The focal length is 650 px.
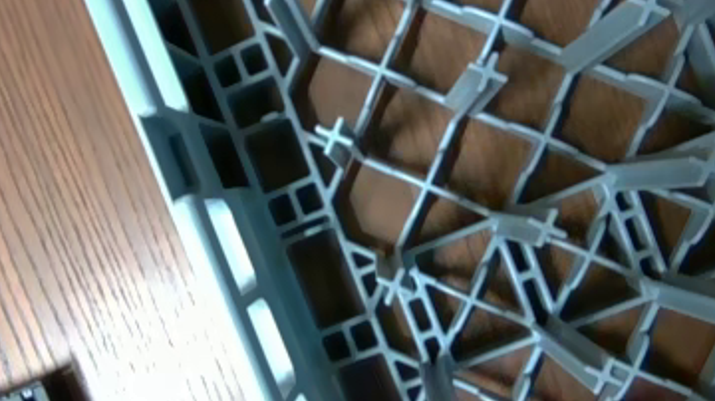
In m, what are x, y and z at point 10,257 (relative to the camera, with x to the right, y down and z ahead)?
(-0.178, 0.029, 0.317)

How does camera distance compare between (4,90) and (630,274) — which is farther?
(4,90)

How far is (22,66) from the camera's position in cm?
31.7

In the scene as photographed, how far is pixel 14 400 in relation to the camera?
303 millimetres

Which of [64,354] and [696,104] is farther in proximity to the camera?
[64,354]

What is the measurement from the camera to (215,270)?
0.698ft

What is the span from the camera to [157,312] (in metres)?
0.313

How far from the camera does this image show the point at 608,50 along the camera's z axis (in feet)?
0.915

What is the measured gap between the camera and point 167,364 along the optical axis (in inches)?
12.31

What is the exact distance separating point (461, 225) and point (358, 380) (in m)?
0.087

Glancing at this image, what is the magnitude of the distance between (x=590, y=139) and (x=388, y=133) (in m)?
0.090

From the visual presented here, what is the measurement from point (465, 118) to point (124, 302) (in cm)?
18.8

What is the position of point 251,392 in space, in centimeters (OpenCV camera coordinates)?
(-3.6, 6.5, 21.1)

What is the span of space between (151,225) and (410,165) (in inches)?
5.08

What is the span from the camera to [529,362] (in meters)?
0.293

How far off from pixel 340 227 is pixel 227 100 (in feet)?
0.254

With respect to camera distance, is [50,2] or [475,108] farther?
[50,2]

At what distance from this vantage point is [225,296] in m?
0.212

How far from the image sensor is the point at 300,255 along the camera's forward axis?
0.300 metres

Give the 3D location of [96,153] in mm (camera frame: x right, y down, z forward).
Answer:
(-130, -23, 315)

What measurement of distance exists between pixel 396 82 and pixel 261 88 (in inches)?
2.42
